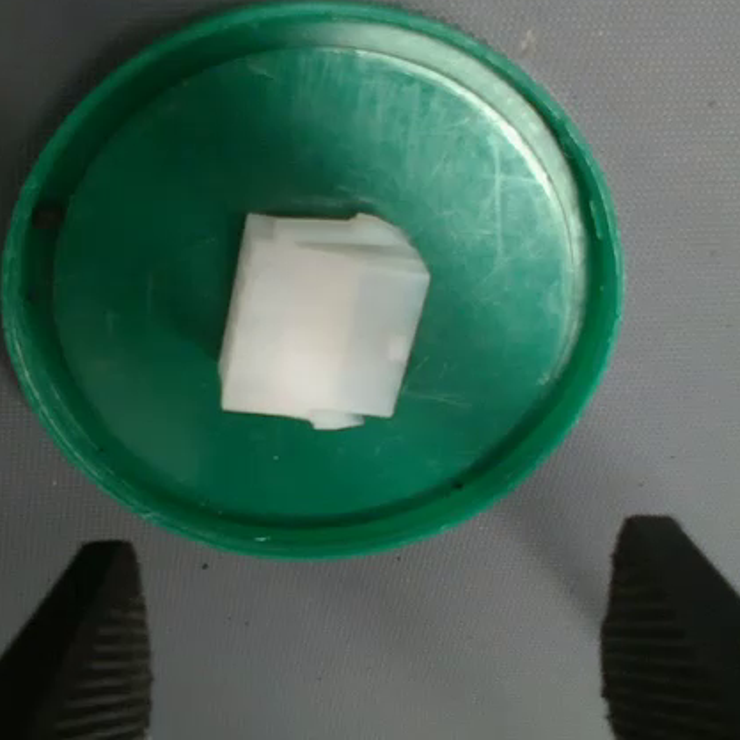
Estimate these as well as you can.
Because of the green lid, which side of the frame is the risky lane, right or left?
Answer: left
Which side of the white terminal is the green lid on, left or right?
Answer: left
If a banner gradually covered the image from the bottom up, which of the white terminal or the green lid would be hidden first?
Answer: the green lid
